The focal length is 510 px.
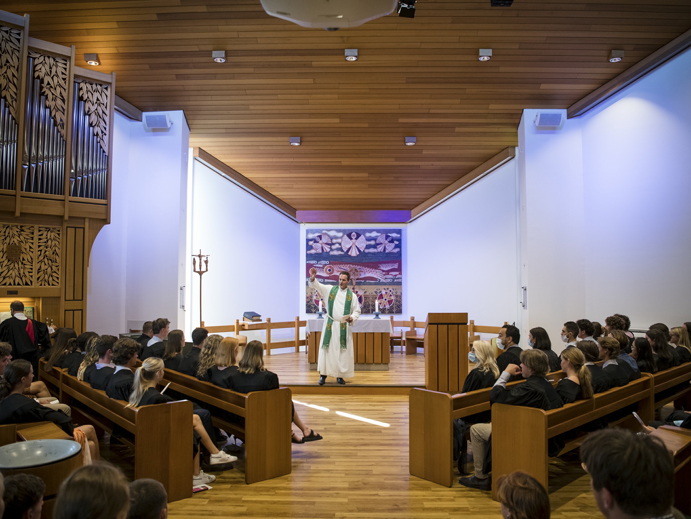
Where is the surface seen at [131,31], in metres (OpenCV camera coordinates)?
(-2.45, -2.61, 5.88)

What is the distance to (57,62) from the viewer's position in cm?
600

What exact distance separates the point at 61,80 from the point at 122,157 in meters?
1.63

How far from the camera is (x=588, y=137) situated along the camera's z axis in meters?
7.45

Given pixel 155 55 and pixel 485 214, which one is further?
pixel 485 214

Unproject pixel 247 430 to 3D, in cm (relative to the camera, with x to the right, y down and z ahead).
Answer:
(-74, 128, 387)

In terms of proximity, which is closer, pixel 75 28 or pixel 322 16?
pixel 322 16

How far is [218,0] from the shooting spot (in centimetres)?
540

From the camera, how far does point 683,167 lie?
20.0ft

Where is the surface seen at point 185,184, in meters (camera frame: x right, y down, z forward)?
(-2.44, -1.15, 7.84)

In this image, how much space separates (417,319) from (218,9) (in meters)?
7.94

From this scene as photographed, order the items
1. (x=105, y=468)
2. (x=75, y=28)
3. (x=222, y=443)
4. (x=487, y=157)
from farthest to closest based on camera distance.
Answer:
(x=487, y=157) → (x=75, y=28) → (x=222, y=443) → (x=105, y=468)

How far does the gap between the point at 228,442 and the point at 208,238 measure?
5.15 meters

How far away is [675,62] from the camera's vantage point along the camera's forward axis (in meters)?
6.18

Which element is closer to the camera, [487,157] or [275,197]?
[487,157]

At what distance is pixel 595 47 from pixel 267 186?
666cm

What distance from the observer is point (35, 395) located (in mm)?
4252

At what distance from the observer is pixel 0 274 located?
5.64 metres

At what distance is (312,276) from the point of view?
6.60 meters

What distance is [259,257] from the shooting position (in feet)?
35.5

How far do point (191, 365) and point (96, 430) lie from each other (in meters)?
1.20

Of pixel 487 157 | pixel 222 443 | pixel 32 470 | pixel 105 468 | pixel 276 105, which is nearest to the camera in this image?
pixel 105 468

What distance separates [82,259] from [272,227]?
529 cm
